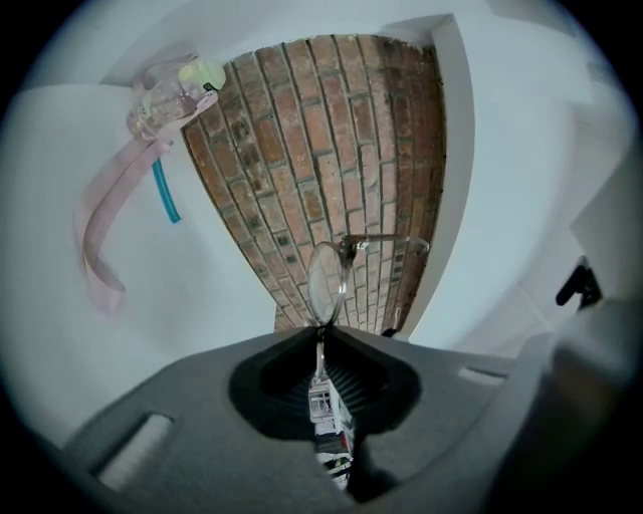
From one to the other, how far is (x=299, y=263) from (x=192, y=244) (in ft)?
1.112

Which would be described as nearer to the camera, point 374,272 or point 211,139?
point 211,139

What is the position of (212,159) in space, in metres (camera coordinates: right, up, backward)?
(-0.281, 0.244, -0.298)

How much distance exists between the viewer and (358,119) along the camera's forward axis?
0.987ft

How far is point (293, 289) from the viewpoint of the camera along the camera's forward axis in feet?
2.029

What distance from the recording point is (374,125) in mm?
312

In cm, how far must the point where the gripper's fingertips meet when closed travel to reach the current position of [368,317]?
91.0

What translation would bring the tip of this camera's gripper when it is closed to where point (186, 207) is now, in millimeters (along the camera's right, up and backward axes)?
(-320, 161, -159)

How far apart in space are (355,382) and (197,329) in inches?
13.17

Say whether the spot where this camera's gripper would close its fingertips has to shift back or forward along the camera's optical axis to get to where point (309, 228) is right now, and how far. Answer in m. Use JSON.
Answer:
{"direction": "forward", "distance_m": 0.352}

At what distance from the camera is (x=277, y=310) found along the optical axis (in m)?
0.691

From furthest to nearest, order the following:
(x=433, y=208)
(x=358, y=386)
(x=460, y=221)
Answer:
(x=433, y=208), (x=460, y=221), (x=358, y=386)

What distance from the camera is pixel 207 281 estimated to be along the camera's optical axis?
0.999 feet

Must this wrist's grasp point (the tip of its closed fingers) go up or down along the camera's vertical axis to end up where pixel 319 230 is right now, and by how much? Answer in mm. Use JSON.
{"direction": "up", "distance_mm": 130}

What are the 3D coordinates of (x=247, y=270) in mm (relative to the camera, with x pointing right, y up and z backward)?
(-257, -55, -484)

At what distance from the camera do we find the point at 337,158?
1.158ft

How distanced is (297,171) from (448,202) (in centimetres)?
46.6

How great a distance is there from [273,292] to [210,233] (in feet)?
1.164

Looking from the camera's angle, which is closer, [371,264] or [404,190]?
[404,190]

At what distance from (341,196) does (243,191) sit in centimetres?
27.0

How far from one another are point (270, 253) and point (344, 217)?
268 millimetres

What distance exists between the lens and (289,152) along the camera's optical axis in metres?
0.328

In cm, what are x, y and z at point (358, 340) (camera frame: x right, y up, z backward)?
(1.9, -4.8, -7.6)

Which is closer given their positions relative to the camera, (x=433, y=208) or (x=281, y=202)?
(x=281, y=202)

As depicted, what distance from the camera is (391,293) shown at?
2.557ft

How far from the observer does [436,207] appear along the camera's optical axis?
1.570 ft

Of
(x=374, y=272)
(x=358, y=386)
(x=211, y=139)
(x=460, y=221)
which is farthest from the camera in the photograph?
(x=374, y=272)
